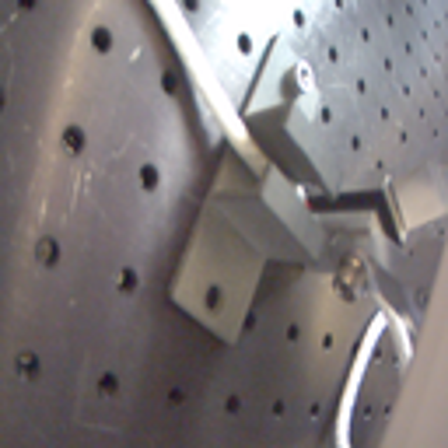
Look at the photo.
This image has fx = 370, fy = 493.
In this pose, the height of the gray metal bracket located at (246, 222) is 2.8 cm.
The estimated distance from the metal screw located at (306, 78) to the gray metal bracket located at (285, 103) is 3.7 cm.
